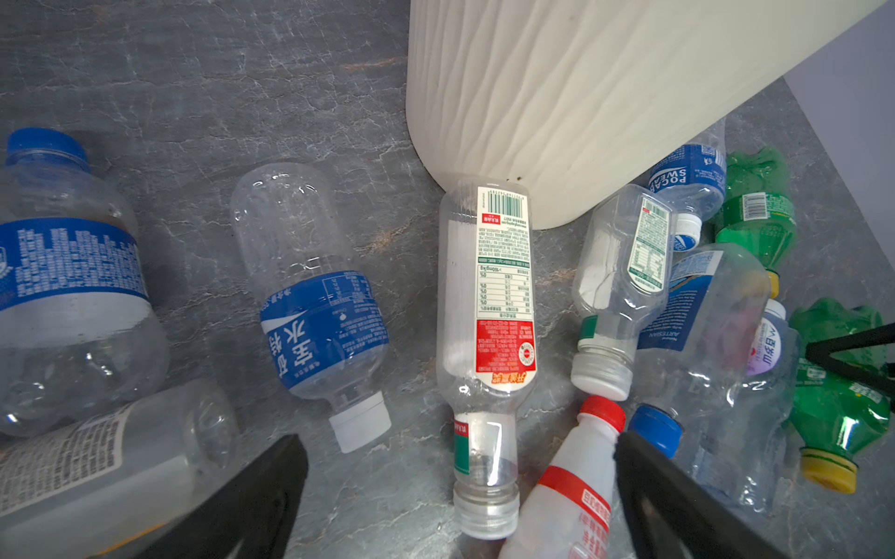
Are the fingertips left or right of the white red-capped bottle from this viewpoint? left
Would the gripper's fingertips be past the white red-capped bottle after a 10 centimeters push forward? yes
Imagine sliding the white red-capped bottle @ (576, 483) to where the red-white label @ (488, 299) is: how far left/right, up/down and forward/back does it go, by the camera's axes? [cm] 5.8 centimeters to the left, 11.3 centimeters up, 1.1 centimeters back
